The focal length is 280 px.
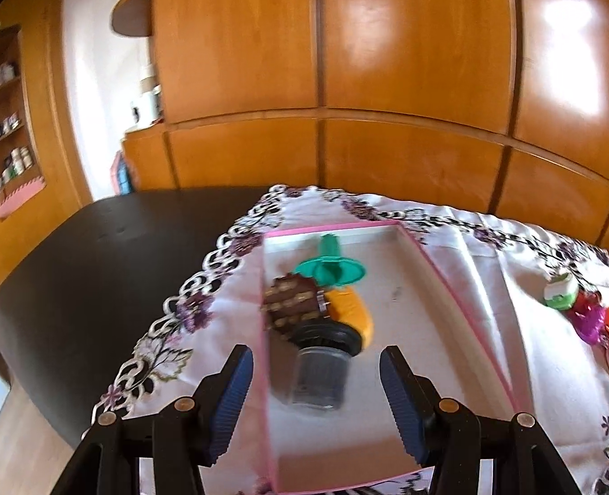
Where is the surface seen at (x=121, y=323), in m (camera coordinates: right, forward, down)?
(-0.230, 0.281, 0.087)

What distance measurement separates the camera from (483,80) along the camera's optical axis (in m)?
0.366

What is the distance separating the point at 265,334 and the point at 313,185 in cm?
37.1

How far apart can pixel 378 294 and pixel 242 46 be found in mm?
526

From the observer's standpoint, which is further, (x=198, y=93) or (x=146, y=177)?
(x=146, y=177)

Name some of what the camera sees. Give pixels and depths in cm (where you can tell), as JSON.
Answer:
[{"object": "black-lidded clear jar", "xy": [320, 367]}, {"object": "pink-rimmed tray", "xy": [448, 296], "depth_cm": 25.3}, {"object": "white flowered cloth", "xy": [555, 387]}, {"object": "green stamp-like toy", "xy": [331, 267], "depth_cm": 29.8}, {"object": "dark table", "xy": [93, 260], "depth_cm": 41.1}]

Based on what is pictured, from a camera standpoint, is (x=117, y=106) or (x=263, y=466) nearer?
(x=263, y=466)

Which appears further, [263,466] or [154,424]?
[263,466]

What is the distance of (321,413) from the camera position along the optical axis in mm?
186

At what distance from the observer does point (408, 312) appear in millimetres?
267

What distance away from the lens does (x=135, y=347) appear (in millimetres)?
249

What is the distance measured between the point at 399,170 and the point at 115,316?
0.549 metres

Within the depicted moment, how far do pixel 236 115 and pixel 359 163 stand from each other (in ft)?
0.926

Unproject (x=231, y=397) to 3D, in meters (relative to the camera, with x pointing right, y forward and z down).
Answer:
(-0.025, 0.080, 0.049)

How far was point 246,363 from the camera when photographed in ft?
0.329

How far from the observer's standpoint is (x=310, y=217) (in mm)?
443

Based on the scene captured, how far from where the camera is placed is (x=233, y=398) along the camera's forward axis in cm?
8.1

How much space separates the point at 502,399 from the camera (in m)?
0.154
